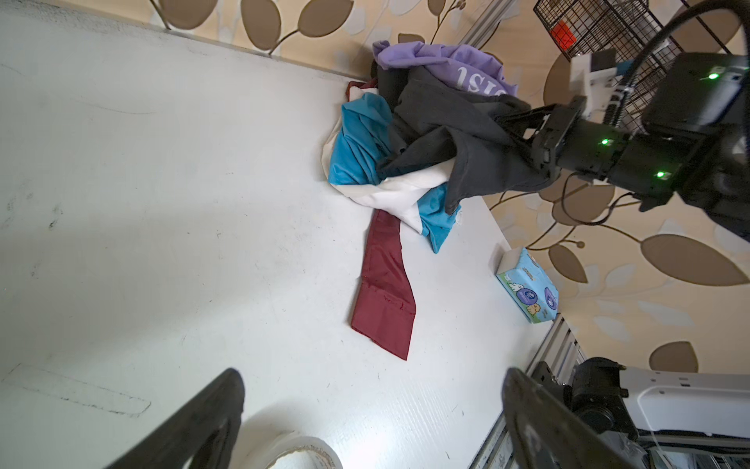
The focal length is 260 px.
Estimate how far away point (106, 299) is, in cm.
22.7
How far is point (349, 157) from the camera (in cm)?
46.1
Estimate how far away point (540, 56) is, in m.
0.655
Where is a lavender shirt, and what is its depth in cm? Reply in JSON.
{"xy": [467, 69], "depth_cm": 45.4}
